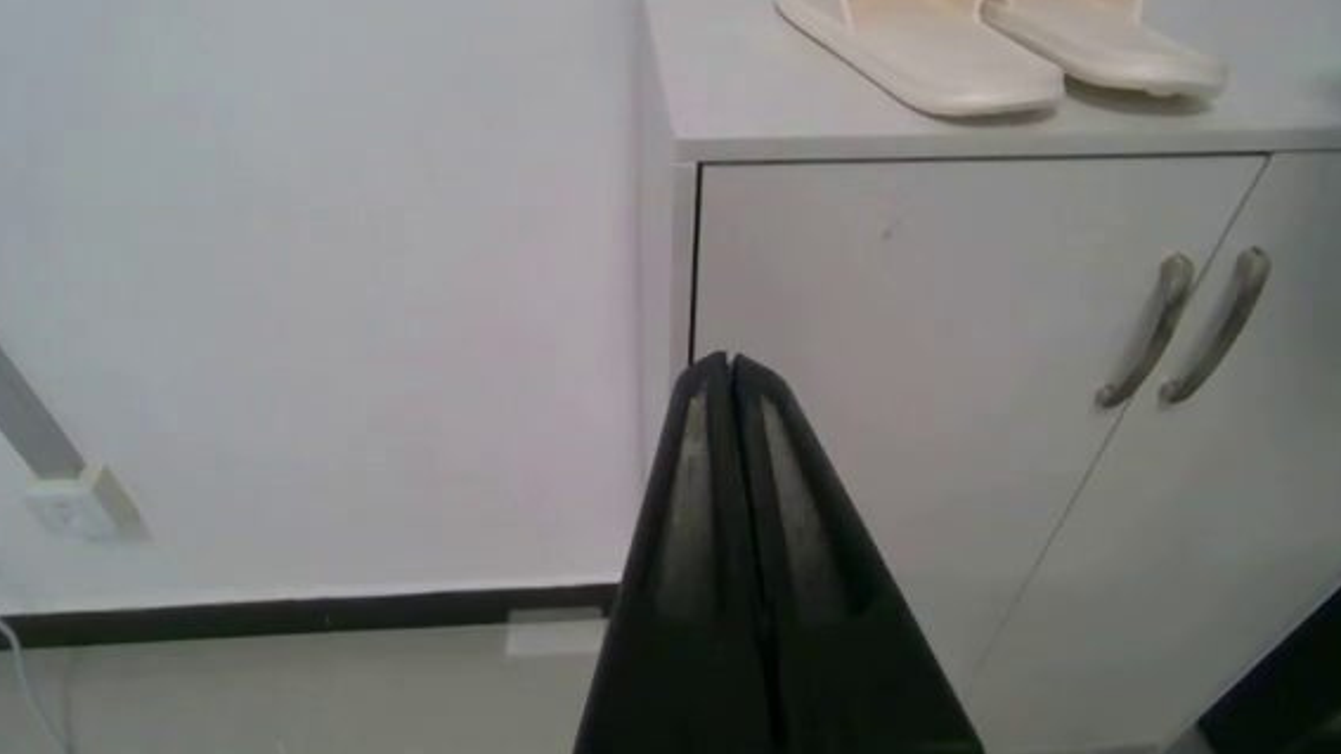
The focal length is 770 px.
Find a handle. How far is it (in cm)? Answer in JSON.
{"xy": [1249, 275], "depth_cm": 38.6}
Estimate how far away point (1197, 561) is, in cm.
58.4
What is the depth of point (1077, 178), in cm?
34.7
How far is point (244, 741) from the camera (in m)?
0.927
